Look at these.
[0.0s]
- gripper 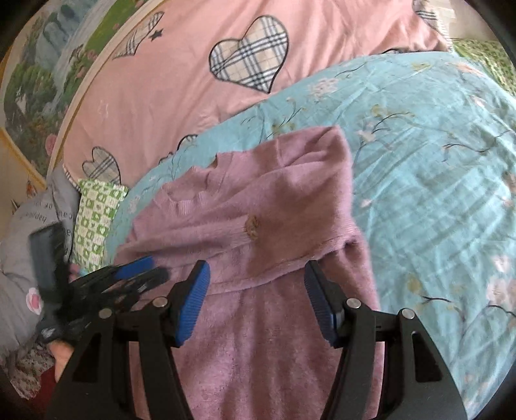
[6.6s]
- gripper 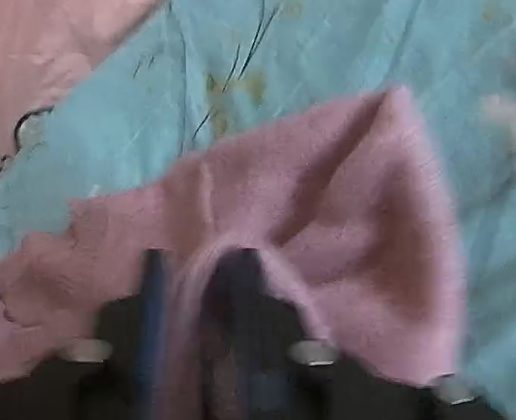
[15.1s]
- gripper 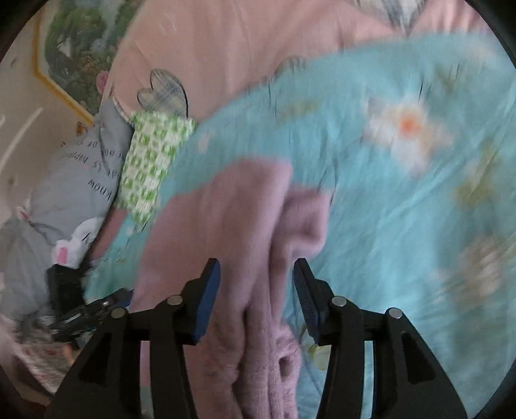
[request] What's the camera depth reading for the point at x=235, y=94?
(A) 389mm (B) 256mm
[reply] (A)
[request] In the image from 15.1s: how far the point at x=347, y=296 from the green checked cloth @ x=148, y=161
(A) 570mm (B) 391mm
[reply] (A)
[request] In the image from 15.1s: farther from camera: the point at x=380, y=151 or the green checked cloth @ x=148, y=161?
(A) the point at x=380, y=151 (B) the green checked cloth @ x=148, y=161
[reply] (B)
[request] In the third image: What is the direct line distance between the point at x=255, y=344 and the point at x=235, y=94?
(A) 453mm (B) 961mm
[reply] (A)
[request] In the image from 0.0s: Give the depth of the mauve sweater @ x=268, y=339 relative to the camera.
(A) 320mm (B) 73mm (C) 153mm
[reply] (C)
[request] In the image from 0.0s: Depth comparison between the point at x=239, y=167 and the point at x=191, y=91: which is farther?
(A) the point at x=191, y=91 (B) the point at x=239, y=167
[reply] (A)
